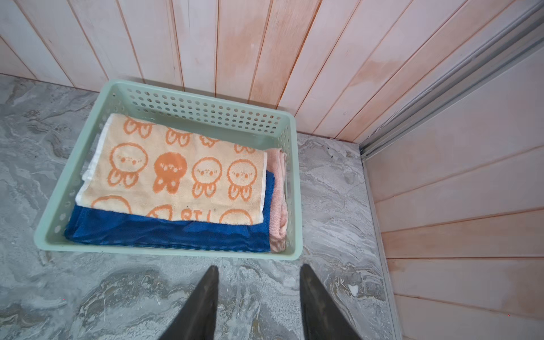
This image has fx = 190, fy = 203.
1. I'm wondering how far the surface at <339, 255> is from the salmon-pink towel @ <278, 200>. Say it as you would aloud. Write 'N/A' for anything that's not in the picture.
Seven inches
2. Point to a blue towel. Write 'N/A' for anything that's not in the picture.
<165, 233>
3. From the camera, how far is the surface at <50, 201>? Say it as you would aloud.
Nine inches
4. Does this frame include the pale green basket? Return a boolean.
True
